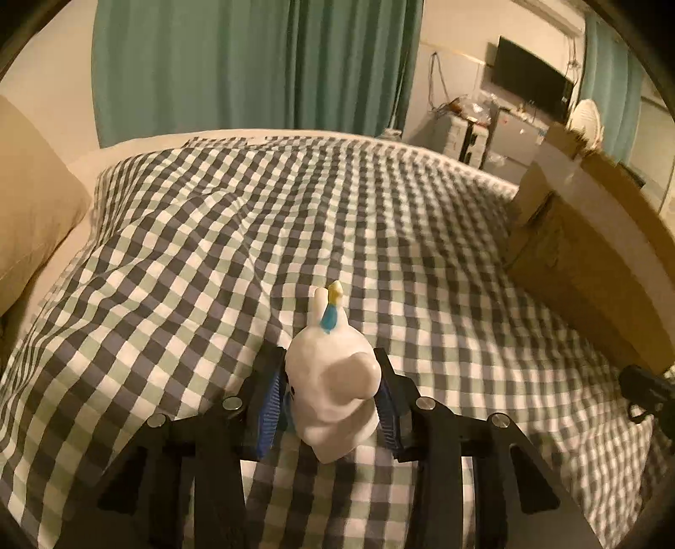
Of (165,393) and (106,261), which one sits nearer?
(165,393)

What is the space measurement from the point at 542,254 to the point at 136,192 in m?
0.339

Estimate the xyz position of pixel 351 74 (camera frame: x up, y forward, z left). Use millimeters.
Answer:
(1559, 1408, -174)

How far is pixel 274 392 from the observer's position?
0.292 ft

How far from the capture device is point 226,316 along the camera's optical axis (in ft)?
0.486

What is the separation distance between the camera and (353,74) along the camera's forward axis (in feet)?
4.617

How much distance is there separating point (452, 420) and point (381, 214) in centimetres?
21.6

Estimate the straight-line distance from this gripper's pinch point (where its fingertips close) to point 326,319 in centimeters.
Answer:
4.0

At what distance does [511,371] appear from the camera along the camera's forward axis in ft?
0.473

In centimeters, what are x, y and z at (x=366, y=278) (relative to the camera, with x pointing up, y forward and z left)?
(0.8, 19.2, -2.9)

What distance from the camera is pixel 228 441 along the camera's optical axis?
0.060m

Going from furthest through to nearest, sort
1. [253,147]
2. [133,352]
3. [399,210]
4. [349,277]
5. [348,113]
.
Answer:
[348,113]
[253,147]
[399,210]
[349,277]
[133,352]

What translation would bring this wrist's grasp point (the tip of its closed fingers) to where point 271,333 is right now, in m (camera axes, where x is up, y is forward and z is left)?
(0.008, 0.019, 0.033)

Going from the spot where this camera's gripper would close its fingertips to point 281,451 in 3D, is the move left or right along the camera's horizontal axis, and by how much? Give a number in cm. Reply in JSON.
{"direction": "left", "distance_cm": 2.2}

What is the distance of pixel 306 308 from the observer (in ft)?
0.547

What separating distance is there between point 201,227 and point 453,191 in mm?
297

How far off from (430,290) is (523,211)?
0.135 metres

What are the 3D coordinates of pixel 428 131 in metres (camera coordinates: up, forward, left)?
(1.165, 1.556, -0.746)

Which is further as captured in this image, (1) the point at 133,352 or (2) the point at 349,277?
(2) the point at 349,277

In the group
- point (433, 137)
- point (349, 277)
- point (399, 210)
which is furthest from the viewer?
point (433, 137)

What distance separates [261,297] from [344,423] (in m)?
0.098

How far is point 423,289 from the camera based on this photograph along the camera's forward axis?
0.186m

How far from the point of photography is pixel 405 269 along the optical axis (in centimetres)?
19.9

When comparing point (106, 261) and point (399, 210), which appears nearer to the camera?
point (106, 261)

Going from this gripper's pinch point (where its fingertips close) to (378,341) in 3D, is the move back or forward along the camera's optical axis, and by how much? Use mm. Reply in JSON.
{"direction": "forward", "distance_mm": 25}

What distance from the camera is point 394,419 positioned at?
0.074 meters

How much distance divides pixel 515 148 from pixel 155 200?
1.853m
